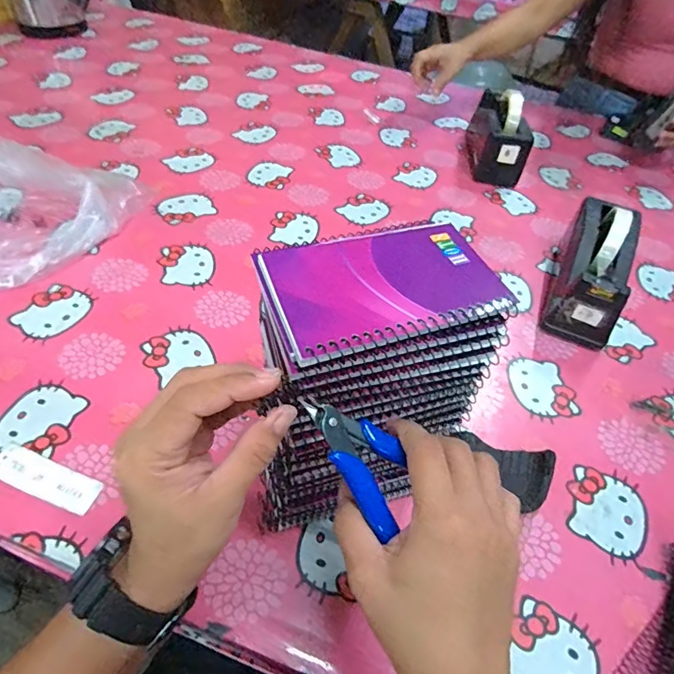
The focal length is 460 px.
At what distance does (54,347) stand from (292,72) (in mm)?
870

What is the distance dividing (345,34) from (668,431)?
7.352 feet

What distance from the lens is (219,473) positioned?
0.221 metres

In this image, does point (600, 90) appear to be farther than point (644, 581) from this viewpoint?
Yes

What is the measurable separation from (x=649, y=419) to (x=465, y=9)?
6.076 ft

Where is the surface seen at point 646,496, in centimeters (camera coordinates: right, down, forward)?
(30.7, 15.8, 45.0)

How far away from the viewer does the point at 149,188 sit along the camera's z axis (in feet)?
2.371

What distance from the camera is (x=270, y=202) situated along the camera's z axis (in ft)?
2.385

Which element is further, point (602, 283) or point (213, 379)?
point (602, 283)

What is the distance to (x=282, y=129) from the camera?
2.915 ft

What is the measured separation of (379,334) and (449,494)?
8.5cm

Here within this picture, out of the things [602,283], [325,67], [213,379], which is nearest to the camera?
[213,379]

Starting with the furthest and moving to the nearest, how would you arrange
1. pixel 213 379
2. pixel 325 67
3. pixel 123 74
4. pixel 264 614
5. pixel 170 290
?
1. pixel 325 67
2. pixel 123 74
3. pixel 170 290
4. pixel 264 614
5. pixel 213 379

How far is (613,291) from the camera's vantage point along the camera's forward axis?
19.98 inches

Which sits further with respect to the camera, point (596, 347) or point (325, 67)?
point (325, 67)

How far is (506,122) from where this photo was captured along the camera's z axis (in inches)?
30.43

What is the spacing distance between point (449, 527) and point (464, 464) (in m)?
0.043

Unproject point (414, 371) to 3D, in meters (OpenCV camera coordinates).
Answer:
(0.046, 0.020, 0.269)

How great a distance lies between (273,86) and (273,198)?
0.424 metres

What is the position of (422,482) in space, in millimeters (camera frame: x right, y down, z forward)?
(42, 72, 225)

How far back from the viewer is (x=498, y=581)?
0.215 m

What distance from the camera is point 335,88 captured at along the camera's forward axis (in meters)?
1.037

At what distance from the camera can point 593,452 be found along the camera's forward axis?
18.84 inches
